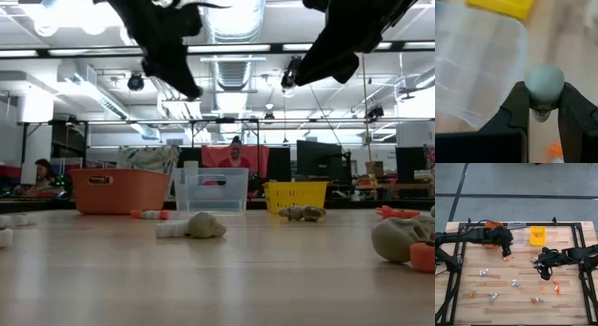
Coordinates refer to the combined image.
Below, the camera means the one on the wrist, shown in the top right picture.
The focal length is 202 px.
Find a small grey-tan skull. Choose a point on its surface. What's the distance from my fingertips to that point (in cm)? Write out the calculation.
Where the fingertips would meet: at (543, 92), depth ≈ 11.0 cm
Small grey-tan skull: at (544, 83), depth ≈ 9.9 cm
Forward = object depth − fingertip depth = 9.9 − 11.0 = -1.1 cm
Right of the fingertips ≈ -0.1 cm
Down from the fingertips ≈ -0.6 cm
Total distance = √(forward² + right² + down²) = √((-1.1)² + (-0.1)² + (-0.6)²) = 1.3 cm
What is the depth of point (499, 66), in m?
0.324
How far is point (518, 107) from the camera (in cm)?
7.6
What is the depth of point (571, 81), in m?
0.304
